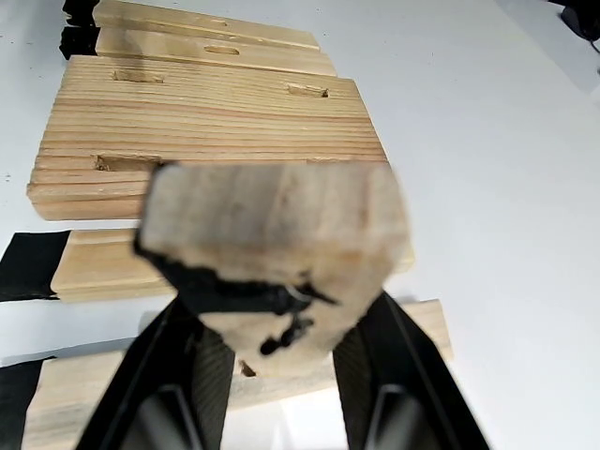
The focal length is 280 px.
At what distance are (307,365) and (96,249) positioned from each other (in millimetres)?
123

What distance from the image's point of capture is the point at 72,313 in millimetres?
145

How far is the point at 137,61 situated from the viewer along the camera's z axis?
206 millimetres

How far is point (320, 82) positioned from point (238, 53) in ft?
0.240

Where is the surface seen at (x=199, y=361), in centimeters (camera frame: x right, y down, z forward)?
(-2.0, 2.6, 6.1)

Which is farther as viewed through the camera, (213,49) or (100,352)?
(213,49)

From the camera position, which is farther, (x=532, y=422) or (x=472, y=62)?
(x=472, y=62)

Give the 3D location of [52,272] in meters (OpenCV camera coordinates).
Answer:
(-0.120, 0.015, 0.140)

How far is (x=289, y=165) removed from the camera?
2.11 inches

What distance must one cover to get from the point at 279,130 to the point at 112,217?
0.117 metres

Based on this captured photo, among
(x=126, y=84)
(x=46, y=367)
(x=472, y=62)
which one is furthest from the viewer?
(x=472, y=62)

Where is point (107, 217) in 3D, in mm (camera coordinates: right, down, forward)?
(-106, -14, 162)

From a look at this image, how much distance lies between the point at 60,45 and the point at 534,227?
41.9 cm

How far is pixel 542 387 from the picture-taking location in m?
0.167

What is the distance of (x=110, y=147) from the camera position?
16.3cm

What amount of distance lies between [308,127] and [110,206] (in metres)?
0.136

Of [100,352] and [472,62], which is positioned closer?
[100,352]

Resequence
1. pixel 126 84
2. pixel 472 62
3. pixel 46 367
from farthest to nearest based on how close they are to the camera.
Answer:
pixel 472 62
pixel 126 84
pixel 46 367

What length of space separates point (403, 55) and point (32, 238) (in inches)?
15.38

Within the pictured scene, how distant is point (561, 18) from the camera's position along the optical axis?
20.77 inches

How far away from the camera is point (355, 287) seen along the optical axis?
0.056 metres

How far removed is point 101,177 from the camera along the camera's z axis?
154 millimetres

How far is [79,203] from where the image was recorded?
0.153 metres
